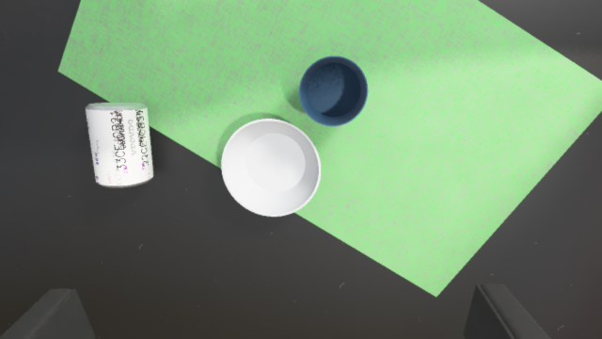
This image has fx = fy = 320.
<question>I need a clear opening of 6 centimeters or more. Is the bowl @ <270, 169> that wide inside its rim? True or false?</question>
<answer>True</answer>
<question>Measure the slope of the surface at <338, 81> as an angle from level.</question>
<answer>0 deg</answer>
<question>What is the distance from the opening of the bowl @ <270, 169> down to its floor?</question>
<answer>3 centimeters</answer>
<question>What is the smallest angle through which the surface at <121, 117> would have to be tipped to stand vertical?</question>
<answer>49 deg</answer>
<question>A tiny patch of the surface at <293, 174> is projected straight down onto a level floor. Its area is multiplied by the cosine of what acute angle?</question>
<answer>0 deg</answer>
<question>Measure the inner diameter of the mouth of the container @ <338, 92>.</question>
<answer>8 centimeters</answer>
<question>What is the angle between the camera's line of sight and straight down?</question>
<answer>17 deg</answer>
